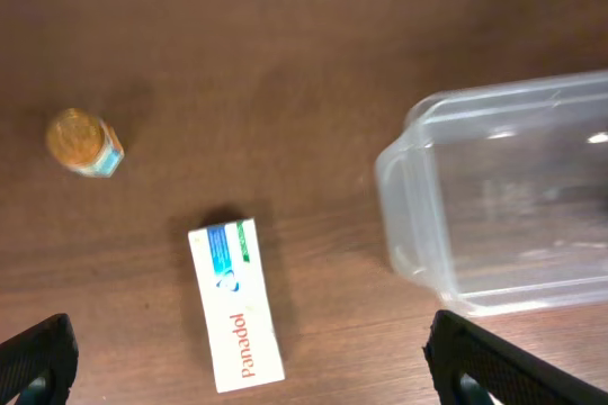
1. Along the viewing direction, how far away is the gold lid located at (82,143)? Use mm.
257 millimeters
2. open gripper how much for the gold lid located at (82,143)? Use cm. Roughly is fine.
4 centimeters
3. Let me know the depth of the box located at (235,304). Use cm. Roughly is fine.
27 centimeters
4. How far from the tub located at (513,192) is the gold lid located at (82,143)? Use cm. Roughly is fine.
35 centimeters
